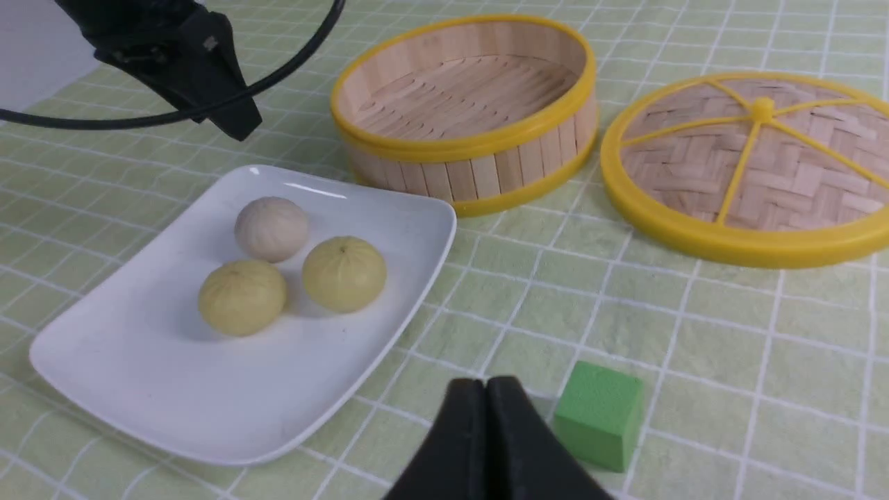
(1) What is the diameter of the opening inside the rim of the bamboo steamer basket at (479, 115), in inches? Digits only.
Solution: 8.7
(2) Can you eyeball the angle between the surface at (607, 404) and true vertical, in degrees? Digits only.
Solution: 89
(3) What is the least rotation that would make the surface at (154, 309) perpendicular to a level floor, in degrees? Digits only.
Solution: 86
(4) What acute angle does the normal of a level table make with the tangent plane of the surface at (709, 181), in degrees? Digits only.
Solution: 75
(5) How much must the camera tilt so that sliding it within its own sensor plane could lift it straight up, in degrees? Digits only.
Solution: 40
